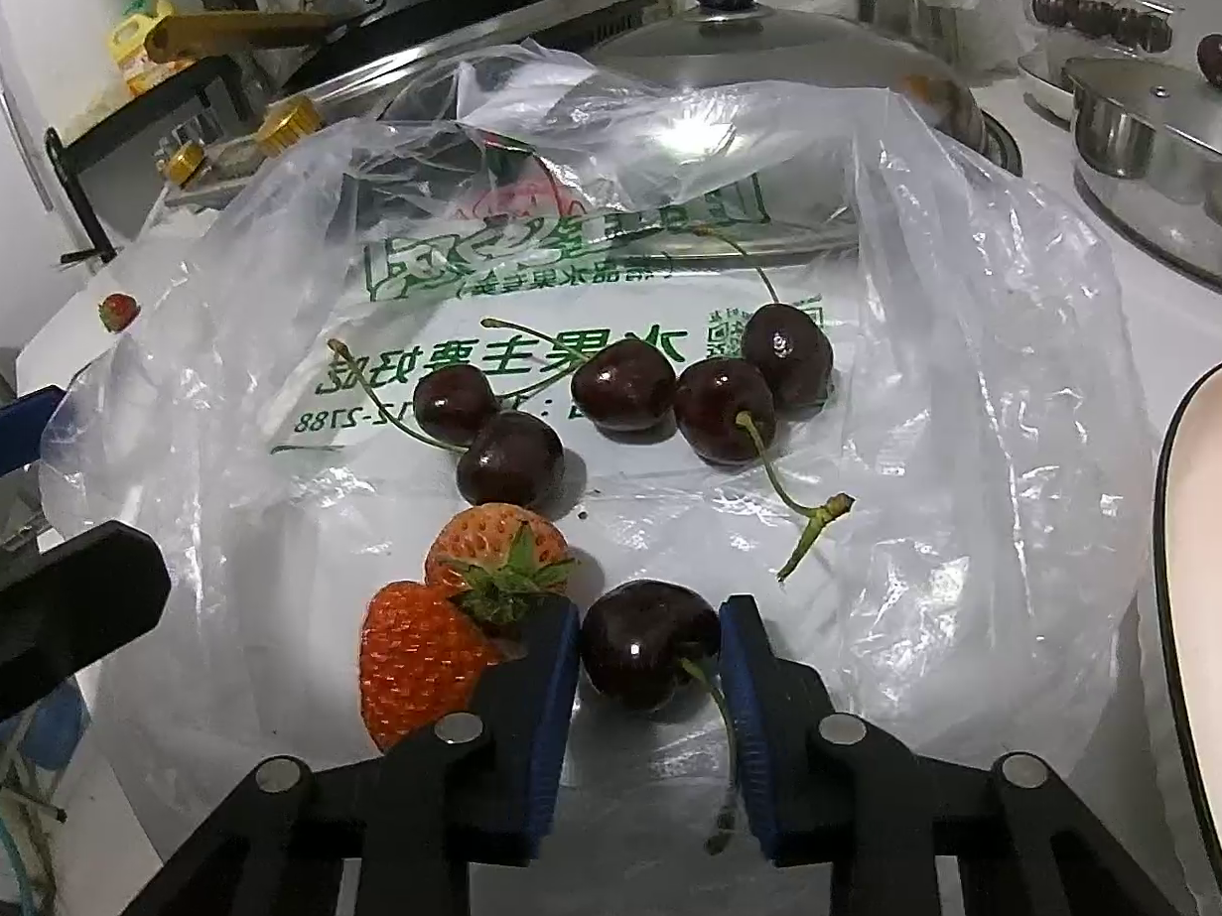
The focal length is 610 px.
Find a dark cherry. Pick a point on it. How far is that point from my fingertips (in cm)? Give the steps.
Where the fingertips would meet: at (652, 622), depth ~ 12.9 cm
Dark cherry: at (648, 640), depth ~ 11.0 cm
Ahead = object depth - fingertip depth = 11.0 - 12.9 = -1.9 cm
Right of the fingertips ~ -0.1 cm
Down from the fingertips ~ -0.2 cm
Total distance = sqrt(ahead**2 + right**2 + down**2) = sqrt((-1.9)**2 + (-0.1)**2 + (-0.2)**2) = 1.9 cm
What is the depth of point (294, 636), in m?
0.148
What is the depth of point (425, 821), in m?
0.060
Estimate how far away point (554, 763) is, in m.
0.080
